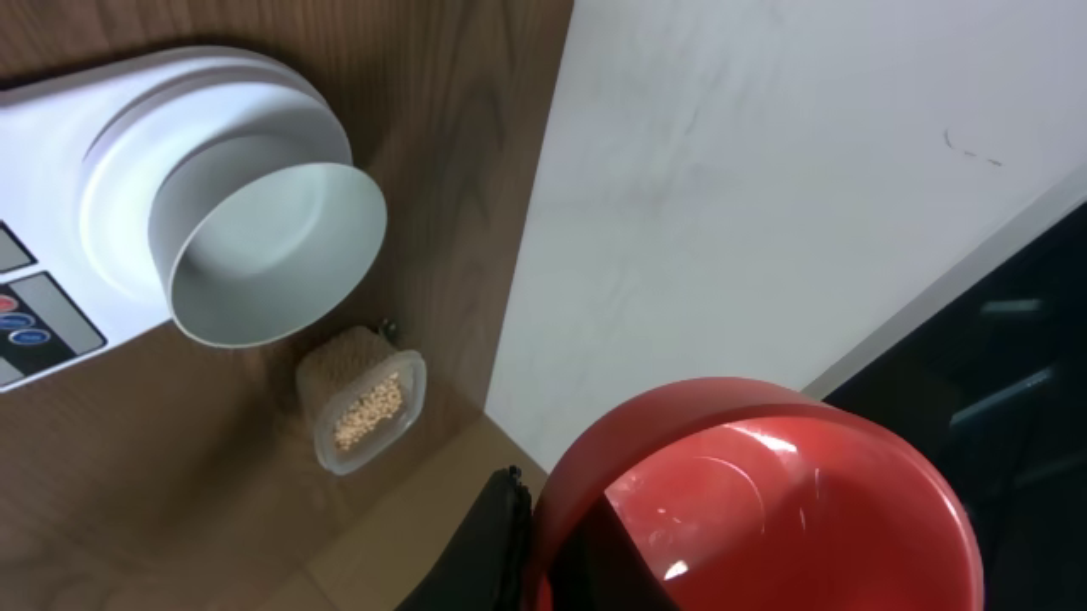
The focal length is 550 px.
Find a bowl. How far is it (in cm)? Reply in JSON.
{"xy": [255, 255], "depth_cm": 32.5}
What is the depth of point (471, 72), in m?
0.425
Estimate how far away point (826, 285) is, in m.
0.457
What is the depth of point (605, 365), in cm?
72.6
